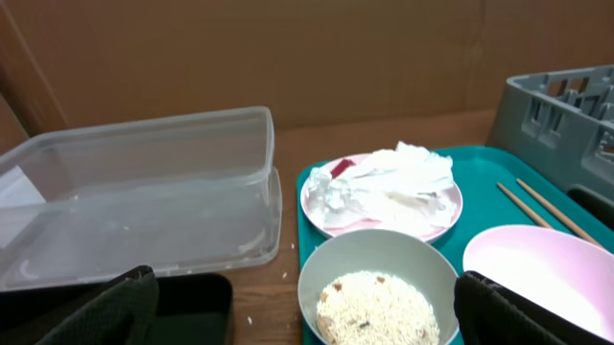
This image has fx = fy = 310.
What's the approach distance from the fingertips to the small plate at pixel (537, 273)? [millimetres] 131 millimetres forward.
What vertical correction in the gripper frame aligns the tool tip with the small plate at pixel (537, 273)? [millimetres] 123 millimetres down.
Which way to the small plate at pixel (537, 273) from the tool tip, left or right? right
